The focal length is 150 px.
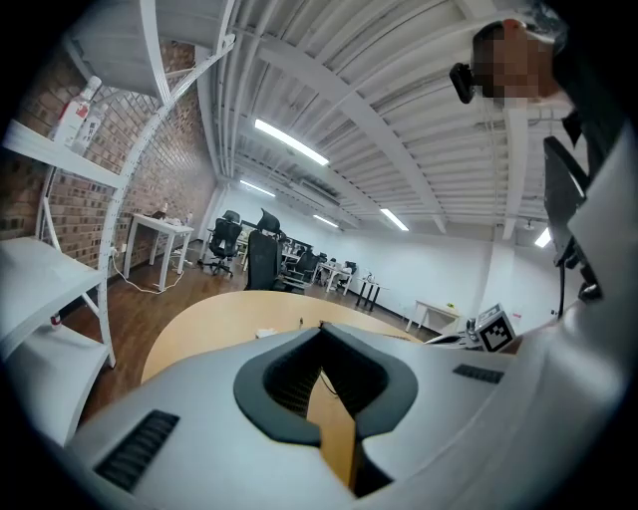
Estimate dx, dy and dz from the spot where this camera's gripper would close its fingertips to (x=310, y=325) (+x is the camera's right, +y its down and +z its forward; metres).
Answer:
(-0.042, 0.197, 0.388)

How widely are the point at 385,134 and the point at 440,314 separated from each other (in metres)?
3.580

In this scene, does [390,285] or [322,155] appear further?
[390,285]

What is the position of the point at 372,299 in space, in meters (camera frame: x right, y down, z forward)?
(1.509, 1.318, 4.131)

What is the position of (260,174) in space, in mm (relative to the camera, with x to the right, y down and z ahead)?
(-1575, -2102, 3553)

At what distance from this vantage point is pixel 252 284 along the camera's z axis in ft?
3.406

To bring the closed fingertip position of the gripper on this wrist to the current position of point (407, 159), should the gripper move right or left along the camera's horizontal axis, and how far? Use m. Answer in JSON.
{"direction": "right", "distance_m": 1.261}

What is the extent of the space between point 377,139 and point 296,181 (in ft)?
8.601

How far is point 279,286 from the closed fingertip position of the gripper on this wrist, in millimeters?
1558

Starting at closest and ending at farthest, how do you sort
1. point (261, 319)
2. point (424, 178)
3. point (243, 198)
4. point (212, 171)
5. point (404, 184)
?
1. point (261, 319)
2. point (424, 178)
3. point (404, 184)
4. point (212, 171)
5. point (243, 198)

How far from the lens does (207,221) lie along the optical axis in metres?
4.082

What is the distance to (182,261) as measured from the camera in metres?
1.764

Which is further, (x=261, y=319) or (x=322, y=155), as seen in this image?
(x=322, y=155)

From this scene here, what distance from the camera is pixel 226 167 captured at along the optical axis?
10.531 feet

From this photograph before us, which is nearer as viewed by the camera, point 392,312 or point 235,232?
point 235,232

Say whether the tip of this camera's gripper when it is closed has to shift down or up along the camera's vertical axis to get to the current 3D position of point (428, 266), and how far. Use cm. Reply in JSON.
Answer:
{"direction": "down", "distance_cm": 26.0}

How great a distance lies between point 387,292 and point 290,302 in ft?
13.105

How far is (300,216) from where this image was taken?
190.66 inches

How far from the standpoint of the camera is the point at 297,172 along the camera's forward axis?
3.454 metres

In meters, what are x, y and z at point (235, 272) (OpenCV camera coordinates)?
(-1.862, 0.406, 3.045)

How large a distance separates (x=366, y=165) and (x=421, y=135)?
1159 millimetres

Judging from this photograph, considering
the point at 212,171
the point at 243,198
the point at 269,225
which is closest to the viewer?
the point at 269,225

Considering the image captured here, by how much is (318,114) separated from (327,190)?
2309 mm

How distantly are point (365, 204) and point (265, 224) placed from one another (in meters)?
3.031

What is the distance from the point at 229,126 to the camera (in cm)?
172.8

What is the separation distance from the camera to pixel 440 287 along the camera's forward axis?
2.951m

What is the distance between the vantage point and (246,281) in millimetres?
2776
